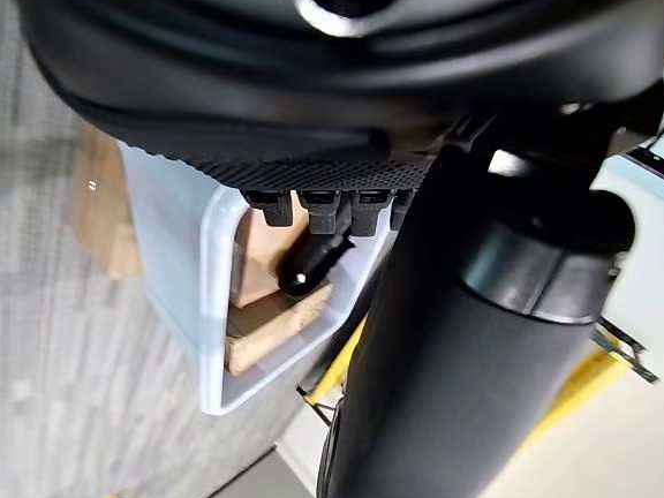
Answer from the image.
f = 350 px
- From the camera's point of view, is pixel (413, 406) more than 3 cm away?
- yes
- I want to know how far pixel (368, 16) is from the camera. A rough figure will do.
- about 4 cm
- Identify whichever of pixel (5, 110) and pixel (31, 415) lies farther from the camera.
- pixel (31, 415)
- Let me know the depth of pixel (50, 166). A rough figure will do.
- about 66 cm
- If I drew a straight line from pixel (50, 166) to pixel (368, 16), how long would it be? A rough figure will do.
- about 82 cm
